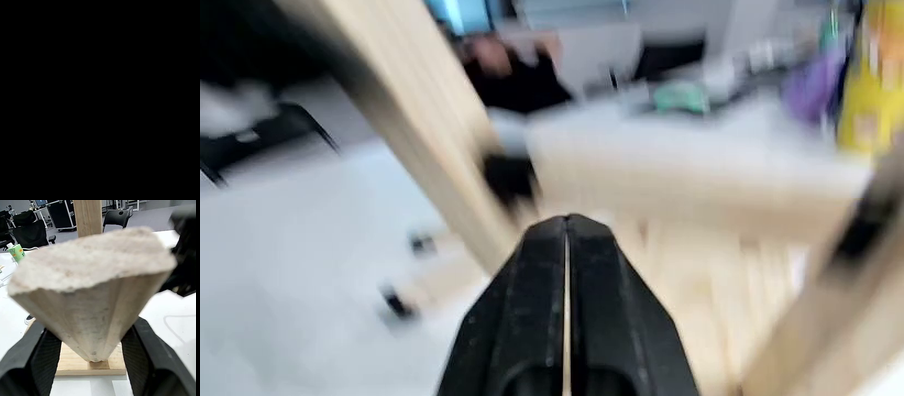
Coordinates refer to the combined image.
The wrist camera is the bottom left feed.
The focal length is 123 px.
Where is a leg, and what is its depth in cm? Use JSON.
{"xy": [90, 293], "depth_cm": 4.0}
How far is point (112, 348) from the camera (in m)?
0.097
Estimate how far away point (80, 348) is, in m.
0.088
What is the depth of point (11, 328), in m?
0.316
